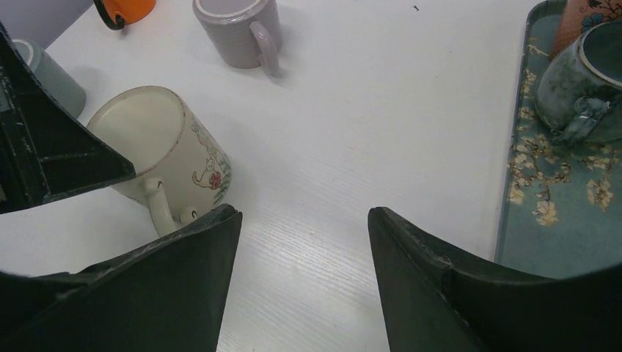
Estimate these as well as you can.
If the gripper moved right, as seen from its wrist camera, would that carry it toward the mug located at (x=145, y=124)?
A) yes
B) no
B)
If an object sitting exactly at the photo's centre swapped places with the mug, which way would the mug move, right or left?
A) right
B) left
A)
